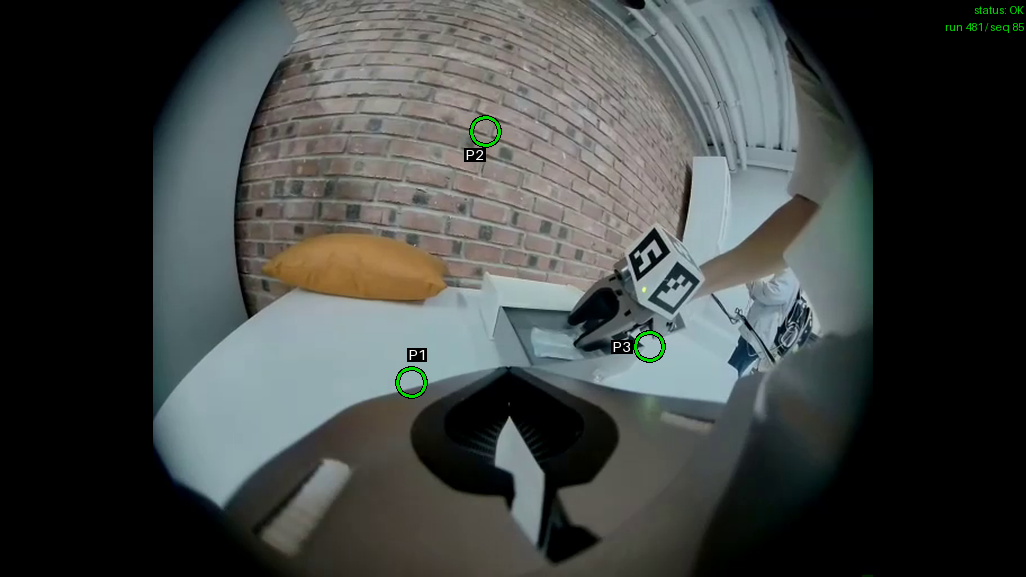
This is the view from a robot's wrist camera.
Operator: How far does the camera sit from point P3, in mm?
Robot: 386
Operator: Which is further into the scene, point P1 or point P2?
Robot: point P2
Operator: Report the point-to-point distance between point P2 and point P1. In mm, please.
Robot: 573
